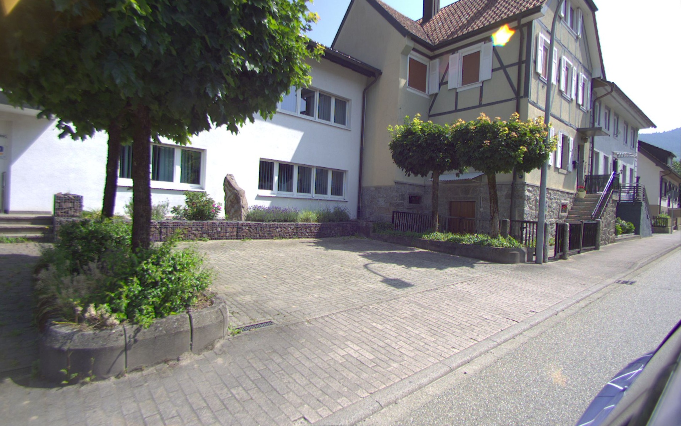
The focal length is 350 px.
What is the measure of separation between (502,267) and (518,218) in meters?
4.67

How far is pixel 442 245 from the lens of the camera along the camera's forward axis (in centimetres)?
1008

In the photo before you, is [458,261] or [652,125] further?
[652,125]

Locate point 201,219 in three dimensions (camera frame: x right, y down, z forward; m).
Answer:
(-3.72, 0.27, 9.75)

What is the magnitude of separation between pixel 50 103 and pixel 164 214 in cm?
551

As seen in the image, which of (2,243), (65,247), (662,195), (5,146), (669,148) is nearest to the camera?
(65,247)

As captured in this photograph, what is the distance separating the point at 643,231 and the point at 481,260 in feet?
51.6

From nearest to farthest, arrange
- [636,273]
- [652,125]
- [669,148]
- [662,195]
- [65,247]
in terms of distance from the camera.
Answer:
[65,247]
[636,273]
[652,125]
[662,195]
[669,148]

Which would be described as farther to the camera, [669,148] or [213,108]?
[669,148]

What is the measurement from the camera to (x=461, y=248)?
9.60 m

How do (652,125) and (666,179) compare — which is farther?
(666,179)

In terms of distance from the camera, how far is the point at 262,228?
1034 centimetres

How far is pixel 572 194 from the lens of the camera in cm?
1461

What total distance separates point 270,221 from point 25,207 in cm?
576

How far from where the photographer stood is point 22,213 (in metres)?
7.91

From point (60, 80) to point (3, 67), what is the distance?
37 cm

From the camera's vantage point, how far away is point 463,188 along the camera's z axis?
13.5m

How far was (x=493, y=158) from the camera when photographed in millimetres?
8324

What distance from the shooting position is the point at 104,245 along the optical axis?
178 inches

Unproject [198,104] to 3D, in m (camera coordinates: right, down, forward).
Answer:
(-1.19, -0.87, 3.04)

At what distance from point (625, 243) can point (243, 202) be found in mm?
15510

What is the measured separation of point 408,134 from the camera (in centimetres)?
1063

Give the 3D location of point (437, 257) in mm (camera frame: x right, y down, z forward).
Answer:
(2556, 1166, 8864)
